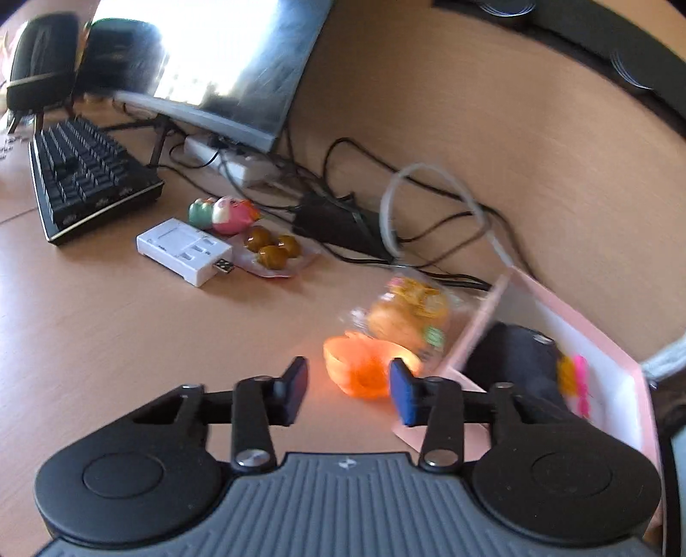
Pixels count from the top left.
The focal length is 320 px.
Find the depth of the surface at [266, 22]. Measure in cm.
22.6
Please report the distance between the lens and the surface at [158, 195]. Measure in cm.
29.4
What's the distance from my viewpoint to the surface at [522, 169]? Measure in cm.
28.8
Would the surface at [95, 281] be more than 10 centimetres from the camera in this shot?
Yep
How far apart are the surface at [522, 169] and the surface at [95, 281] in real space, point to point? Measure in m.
0.416
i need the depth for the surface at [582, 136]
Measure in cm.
23.6
